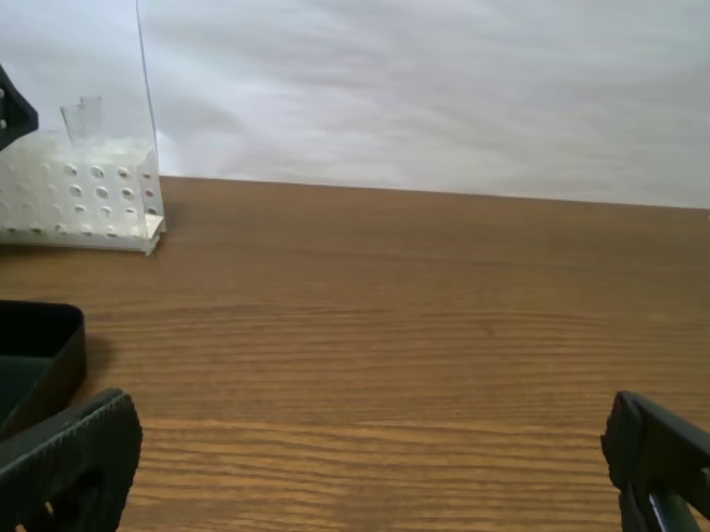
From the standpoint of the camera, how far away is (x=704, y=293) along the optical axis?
487mm

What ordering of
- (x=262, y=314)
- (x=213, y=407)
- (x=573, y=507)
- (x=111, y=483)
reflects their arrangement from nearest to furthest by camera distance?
(x=111, y=483) → (x=573, y=507) → (x=213, y=407) → (x=262, y=314)

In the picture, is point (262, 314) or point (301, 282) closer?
point (262, 314)

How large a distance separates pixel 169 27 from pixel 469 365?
0.47 m

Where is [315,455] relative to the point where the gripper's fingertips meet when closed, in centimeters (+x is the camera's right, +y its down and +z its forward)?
(-2.7, 8.3, 19.2)

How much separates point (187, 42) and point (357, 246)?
0.30 meters

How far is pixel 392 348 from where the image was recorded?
1.243 ft

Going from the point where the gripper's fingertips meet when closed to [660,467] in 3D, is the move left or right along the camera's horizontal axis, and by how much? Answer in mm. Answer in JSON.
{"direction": "right", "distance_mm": 48}

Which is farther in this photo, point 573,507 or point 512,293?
point 512,293

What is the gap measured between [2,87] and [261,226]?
0.25m

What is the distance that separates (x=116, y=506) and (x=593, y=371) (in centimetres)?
36.7

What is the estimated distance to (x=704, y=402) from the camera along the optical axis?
1.156 ft

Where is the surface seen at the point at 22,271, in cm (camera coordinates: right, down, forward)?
(-28.7, 0.5, 42.5)

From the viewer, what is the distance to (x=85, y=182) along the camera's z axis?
422 mm

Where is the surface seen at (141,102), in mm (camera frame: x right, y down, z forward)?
(-249, -191, 573)

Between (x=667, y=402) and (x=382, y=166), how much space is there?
0.41 metres

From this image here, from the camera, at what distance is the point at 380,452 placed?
295 millimetres

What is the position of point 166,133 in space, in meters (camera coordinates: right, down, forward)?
(-0.228, -0.160, 0.594)

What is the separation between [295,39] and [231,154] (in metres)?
0.16

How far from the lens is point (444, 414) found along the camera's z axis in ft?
1.07

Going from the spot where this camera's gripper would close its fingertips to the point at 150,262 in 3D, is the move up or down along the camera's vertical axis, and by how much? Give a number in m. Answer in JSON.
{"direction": "up", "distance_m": 0.035}

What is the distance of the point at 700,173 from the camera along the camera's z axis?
647mm

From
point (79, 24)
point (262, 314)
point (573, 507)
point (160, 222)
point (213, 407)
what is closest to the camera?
point (573, 507)

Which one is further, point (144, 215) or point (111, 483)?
point (144, 215)

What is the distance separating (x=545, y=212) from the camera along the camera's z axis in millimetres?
626

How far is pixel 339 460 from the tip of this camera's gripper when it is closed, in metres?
0.21

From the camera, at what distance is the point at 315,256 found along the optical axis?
48.7 cm
